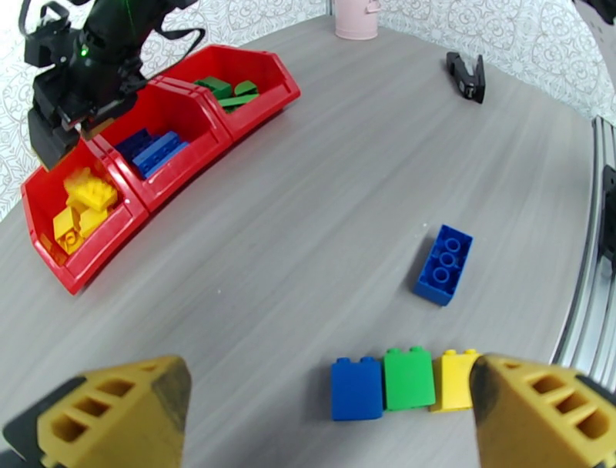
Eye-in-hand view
If I pad the canvas so the yellow brick at pixel 452,368 ends up centred, which side needs the extra padding, left or right?
=> right
Would the yellow brick at pixel 452,368 appear on the left or right if this photo were shown unmirrored?
=> right
Moving from the blue brick at pixel 159,152 to the blue lego at pixel 443,267, does the horizontal pixel coordinate increase?
=> yes
In the camera image, if the gripper moves a little to the right, is it moving away from or toward the blue brick at pixel 159,152?
=> away from
To drag the blue lego at pixel 443,267 away from the centre of the photo, which way should it be pulled, right or left?
=> right
After a quarter turn clockwise of the image, which of the blue lego at pixel 443,267 or the yellow brick at pixel 452,368 lies closer to the left edge?
=> the yellow brick
